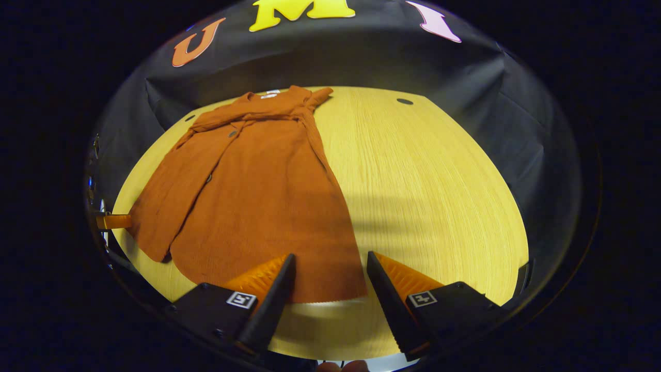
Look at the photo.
Find the distance between the spot at (188, 184) and the camera. (Unit: metres) No need to be exact. -> 0.20 metres
Is the spot at (459, 245) more in the foreground than the spot at (297, 118)? -> Yes
Tell me: the spot at (307, 269) or the spot at (395, 76), which is nearer the camera? -> The spot at (307, 269)
Estimate the camera's range to the spot at (428, 89). (Unit: metres) No need to be exact. -> 0.46 metres
